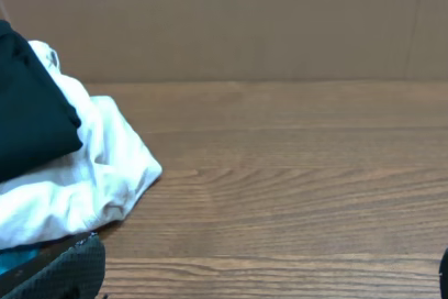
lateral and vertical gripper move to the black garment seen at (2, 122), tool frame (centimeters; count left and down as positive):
+21.3, +4.6
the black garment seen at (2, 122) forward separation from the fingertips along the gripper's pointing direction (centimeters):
17.8
